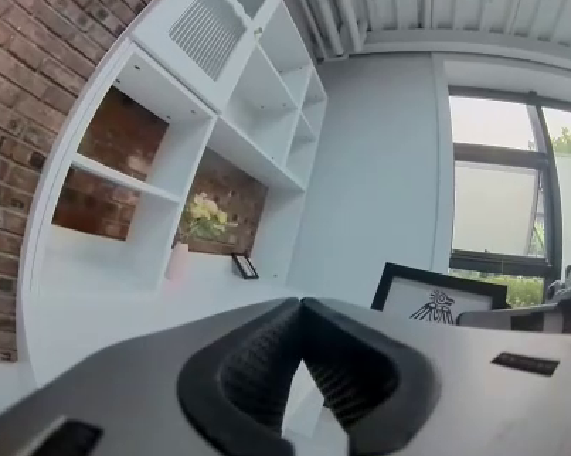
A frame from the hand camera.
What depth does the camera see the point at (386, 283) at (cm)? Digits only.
25.1
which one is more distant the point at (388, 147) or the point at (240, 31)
point at (388, 147)
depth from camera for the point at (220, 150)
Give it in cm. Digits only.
80.6
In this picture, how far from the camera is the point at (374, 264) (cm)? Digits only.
118.3
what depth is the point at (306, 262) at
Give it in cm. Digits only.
134.4
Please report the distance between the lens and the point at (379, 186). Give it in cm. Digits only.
123.4
